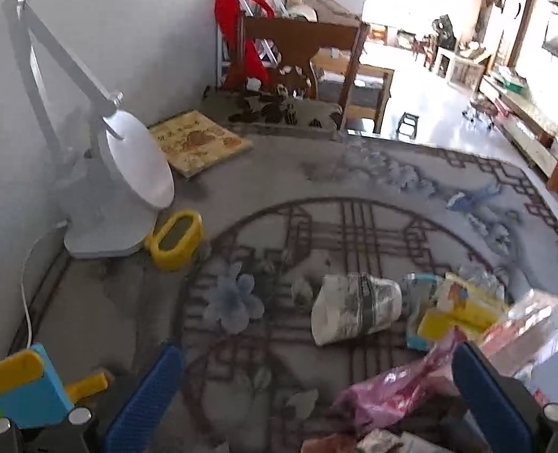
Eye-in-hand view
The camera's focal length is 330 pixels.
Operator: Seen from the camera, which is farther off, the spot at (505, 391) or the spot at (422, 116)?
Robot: spot at (422, 116)
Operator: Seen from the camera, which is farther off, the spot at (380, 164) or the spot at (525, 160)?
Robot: spot at (525, 160)
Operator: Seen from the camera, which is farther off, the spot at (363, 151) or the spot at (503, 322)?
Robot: spot at (363, 151)
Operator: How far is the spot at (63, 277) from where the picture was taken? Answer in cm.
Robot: 38.3
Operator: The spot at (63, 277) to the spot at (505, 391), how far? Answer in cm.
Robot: 48.4
